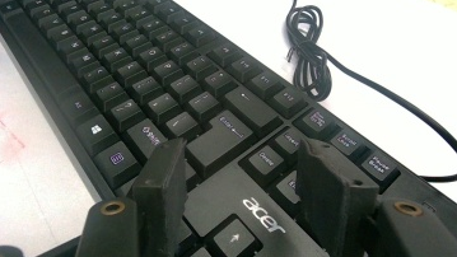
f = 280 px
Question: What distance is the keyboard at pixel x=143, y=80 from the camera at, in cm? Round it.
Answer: Maybe 17cm.

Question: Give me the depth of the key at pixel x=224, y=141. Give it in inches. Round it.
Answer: Maybe 6in.

